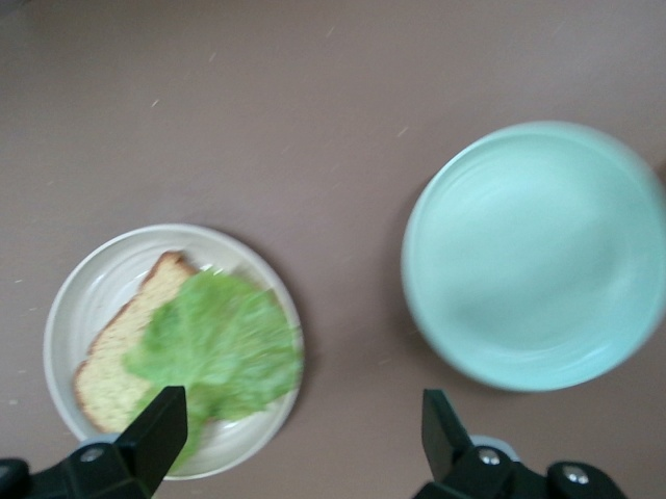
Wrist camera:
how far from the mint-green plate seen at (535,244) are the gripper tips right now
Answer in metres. Around 0.238 m, I'd say.
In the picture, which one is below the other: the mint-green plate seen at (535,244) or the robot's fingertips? In the picture, the robot's fingertips are below the mint-green plate seen at (535,244).
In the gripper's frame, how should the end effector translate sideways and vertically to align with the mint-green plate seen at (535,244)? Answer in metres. Go 0.171 m right and 0.047 m up.
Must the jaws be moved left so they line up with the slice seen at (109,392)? Yep.
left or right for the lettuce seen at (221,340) Pretty sure it's left.
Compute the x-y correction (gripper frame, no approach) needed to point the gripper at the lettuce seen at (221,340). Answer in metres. Move the gripper 0.072 m left and 0.021 m down.
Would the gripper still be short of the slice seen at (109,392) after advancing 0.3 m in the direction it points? Nope.
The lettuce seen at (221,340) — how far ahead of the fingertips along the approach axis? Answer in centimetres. Around 12.9 cm to go.
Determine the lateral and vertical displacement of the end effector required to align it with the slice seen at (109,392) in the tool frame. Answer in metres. The in-plane displacement from the gripper axis to the slice seen at (109,392) amounts to 0.161 m left and 0.065 m down.
